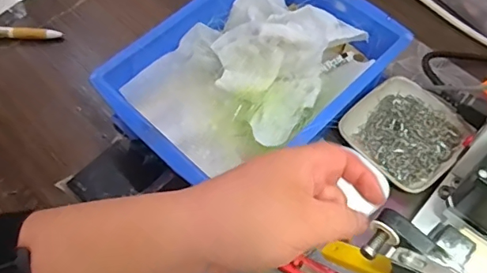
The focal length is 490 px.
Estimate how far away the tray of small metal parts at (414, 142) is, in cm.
45.9
